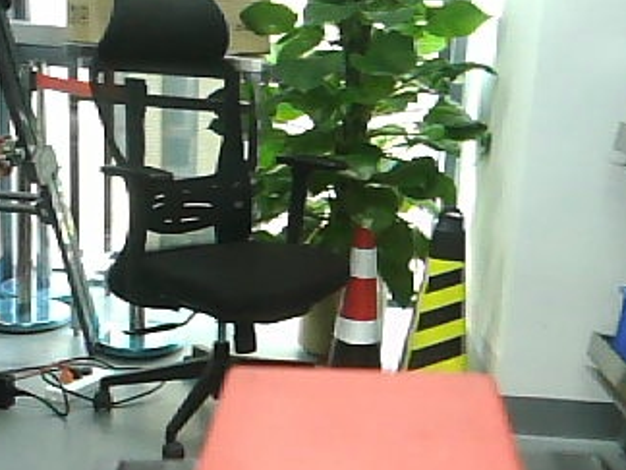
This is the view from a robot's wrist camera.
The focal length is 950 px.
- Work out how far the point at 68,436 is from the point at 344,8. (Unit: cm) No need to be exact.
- The distance is about 143 centimetres.
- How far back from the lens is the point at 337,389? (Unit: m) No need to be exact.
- It's roughly 0.10 metres from the lens.
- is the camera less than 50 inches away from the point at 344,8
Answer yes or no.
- no
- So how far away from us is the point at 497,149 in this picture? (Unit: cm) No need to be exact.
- Somewhere near 282 centimetres.
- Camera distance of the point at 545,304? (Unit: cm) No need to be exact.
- The point at 545,304 sits about 255 centimetres away.
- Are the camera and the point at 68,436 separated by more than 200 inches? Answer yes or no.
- no
